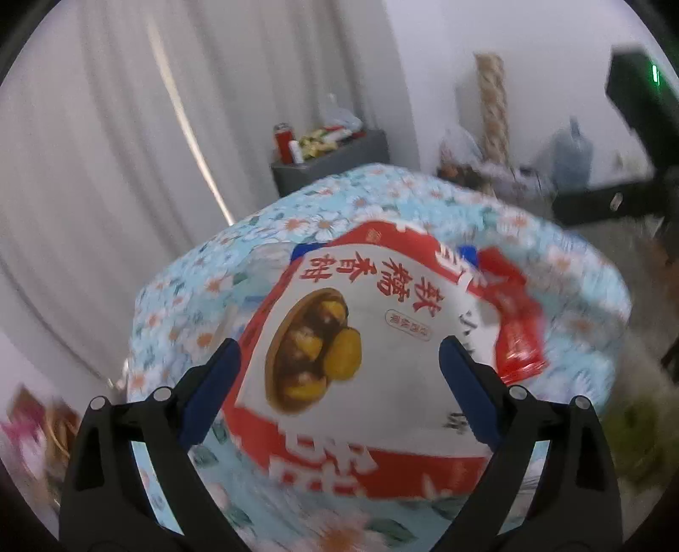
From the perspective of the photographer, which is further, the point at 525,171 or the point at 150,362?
the point at 525,171

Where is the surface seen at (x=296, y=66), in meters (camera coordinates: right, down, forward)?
(-0.236, -1.072, 1.047)

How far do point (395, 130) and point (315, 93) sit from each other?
0.494 metres

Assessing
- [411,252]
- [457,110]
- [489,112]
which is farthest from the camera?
[457,110]

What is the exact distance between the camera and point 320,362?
0.119m

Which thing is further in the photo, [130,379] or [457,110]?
[457,110]

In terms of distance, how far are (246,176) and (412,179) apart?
2.733 ft

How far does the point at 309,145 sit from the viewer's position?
3.561 ft

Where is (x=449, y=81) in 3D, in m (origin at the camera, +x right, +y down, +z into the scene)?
(0.685, -1.204, 1.231)

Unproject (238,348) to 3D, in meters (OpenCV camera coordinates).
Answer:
(-0.046, 0.035, 0.108)

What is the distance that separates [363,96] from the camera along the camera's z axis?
1279 mm

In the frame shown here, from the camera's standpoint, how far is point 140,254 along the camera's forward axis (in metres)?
0.865

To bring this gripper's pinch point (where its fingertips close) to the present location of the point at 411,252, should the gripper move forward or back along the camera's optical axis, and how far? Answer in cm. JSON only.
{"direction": "forward", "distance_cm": 3.5}

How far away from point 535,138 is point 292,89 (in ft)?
4.745

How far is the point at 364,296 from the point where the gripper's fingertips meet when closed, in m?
0.027

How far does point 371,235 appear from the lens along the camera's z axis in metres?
0.166

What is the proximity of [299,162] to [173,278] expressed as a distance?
81.0 cm

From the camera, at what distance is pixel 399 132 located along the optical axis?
128.2cm

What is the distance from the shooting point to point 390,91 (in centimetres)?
113.4

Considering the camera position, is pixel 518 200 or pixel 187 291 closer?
pixel 187 291

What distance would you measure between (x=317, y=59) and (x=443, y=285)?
1492 millimetres

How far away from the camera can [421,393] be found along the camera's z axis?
0.127m

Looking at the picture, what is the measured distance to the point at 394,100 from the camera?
3.802 feet

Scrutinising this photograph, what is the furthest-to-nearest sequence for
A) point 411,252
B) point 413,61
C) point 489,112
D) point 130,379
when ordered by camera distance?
point 489,112, point 413,61, point 130,379, point 411,252

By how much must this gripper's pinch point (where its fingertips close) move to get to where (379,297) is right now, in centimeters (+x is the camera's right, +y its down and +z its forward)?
(2.1, -2.0, 1.4)

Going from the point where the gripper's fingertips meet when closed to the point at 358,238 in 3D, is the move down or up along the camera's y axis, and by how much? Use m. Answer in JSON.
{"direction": "up", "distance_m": 0.056}

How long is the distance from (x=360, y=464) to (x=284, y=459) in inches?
1.40
